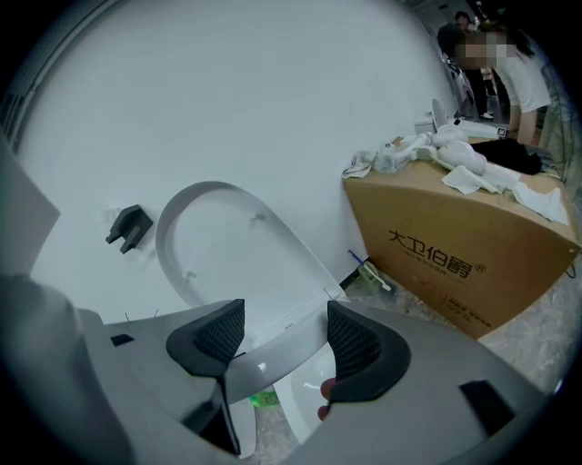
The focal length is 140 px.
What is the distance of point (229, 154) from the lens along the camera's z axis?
0.411 meters

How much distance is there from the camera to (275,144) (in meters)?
0.447

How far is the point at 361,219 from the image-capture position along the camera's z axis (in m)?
0.646

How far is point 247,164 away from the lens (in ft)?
1.457

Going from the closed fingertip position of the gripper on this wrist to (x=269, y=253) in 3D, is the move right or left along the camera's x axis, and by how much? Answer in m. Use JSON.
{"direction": "left", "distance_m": 0.044}

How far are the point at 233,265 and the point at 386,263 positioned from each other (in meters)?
0.767

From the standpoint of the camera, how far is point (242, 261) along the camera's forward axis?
1.192 ft

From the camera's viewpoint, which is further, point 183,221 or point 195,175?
point 195,175

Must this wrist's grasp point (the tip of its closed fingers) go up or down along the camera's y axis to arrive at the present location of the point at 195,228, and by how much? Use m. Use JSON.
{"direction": "up", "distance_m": 0.068}

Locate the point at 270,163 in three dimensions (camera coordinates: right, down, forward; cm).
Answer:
(-6.4, -25.5, 46.9)

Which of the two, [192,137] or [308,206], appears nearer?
[192,137]

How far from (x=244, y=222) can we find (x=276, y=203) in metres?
0.220

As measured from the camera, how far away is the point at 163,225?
0.282 meters

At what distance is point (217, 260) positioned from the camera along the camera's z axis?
0.348m

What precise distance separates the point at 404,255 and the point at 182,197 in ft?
2.625

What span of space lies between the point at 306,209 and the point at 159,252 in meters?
0.535

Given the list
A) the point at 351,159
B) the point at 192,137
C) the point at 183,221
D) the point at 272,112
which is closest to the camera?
the point at 183,221

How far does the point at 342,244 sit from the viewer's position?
72.5 centimetres

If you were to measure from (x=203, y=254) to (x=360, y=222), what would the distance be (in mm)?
703

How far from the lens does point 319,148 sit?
19.82 inches

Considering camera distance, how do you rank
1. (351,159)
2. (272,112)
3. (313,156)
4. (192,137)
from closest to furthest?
(192,137) → (272,112) → (313,156) → (351,159)

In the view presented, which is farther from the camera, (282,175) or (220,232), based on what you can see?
(282,175)

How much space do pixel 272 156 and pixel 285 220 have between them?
25.3 centimetres

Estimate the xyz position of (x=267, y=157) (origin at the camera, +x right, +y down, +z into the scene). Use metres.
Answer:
(-0.073, -0.275, 0.457)

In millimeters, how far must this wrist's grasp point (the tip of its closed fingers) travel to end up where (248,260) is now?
279

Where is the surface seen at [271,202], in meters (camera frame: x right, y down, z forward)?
(-0.065, -0.123, 0.523)

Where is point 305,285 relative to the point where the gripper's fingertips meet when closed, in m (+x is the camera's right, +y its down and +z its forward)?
(0.060, 0.110, 0.312)
